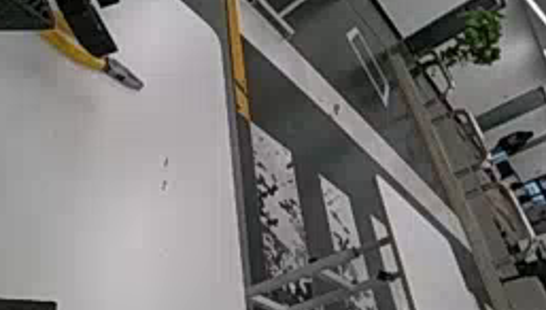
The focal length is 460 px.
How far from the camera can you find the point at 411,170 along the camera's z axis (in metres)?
5.439

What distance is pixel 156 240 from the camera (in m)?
0.504

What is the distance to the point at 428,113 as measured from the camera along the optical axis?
7555 mm

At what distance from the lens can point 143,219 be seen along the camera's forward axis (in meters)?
0.502

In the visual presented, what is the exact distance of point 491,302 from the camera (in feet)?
18.901

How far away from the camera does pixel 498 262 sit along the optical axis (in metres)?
6.664

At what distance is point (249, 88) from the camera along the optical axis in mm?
2836

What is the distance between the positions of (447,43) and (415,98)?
1.686 metres

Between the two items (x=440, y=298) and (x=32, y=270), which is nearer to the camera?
(x=32, y=270)

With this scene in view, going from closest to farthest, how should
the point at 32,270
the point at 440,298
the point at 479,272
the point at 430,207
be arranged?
the point at 32,270, the point at 440,298, the point at 430,207, the point at 479,272

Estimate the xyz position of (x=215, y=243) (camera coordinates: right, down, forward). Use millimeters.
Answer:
(-75, 114, 591)

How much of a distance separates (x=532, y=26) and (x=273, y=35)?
7218 mm

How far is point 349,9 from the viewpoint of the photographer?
7.388 meters

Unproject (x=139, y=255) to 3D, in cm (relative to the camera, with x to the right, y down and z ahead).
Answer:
(-14.2, 10.7, 47.4)

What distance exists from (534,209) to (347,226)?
9672 millimetres

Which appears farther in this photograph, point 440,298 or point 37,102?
point 440,298

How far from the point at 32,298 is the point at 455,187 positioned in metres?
6.949

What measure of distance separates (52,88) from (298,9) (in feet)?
15.019

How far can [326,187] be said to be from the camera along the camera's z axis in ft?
10.075

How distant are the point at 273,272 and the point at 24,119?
1773mm

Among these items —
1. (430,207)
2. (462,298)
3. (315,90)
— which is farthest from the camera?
(430,207)

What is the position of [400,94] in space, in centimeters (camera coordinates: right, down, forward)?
(193.1, -92.9, 734.0)

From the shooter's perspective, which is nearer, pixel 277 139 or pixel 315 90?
pixel 277 139
